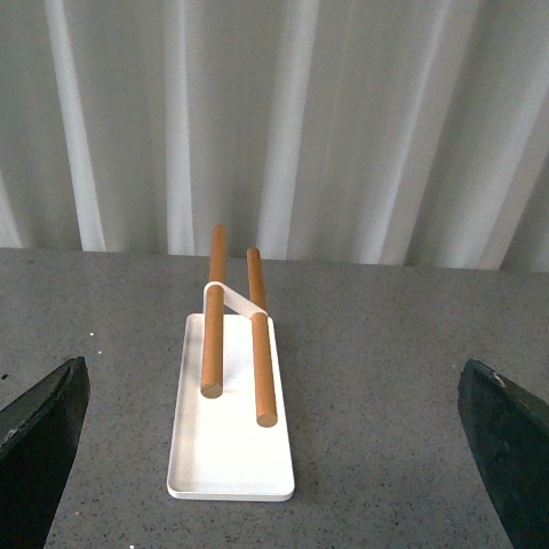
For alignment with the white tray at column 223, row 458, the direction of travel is left.
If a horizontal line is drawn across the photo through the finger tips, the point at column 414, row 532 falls below it.
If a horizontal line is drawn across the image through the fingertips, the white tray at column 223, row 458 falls below it.
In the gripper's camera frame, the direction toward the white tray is down.
